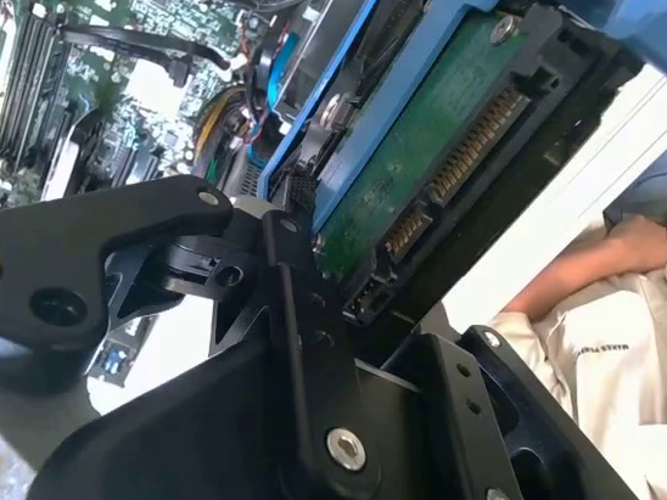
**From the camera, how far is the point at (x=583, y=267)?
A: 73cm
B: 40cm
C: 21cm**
A

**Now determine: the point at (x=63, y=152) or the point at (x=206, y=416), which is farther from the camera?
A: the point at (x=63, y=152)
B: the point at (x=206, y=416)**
A

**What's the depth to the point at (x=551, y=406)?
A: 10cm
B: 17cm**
A

